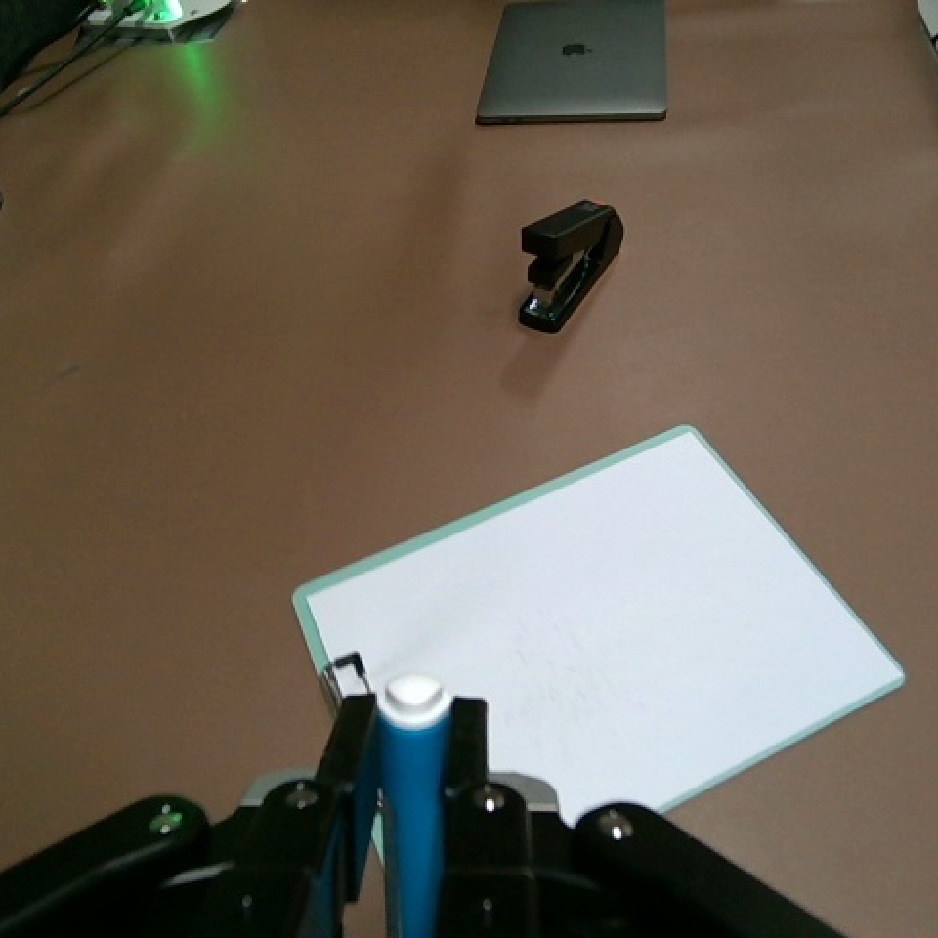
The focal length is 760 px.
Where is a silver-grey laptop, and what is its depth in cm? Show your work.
Location: (573, 59)
Opposite edges: (489, 63), (665, 58)
Apparent span = √((665 − 489)² + (63 − 58)²) = 176 px
Real span ≈ 21.0 cm
Depth = focal length × real span ÷ apparent span = 760 × 21.0 ÷ 176 = 90.7 cm
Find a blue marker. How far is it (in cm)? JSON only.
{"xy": [413, 702], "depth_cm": 15.3}
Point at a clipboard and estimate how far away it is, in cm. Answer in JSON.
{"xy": [647, 636], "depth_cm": 45.7}
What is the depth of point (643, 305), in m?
0.643
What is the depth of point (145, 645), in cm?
48.8
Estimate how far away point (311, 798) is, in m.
0.116
